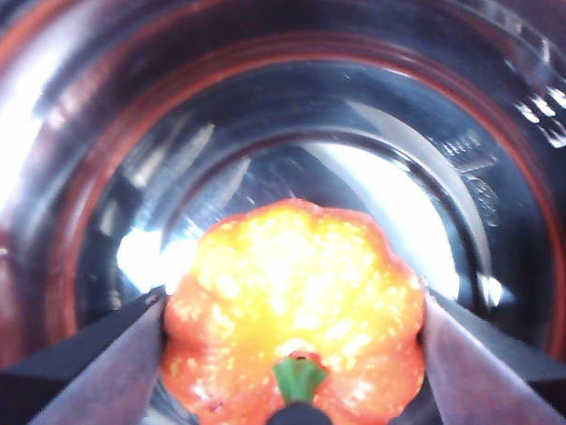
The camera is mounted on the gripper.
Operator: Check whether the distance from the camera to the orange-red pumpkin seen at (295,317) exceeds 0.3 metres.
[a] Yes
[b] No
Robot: b
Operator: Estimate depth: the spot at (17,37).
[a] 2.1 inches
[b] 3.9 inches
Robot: b
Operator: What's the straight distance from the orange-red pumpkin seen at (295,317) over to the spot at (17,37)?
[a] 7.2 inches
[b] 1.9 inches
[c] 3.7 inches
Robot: c
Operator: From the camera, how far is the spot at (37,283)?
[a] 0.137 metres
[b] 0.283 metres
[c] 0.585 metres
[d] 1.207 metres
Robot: a
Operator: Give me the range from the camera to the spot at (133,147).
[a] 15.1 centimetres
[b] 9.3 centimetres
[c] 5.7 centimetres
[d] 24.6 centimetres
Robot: a
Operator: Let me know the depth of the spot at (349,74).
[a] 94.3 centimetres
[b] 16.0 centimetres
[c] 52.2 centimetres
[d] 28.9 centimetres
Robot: b
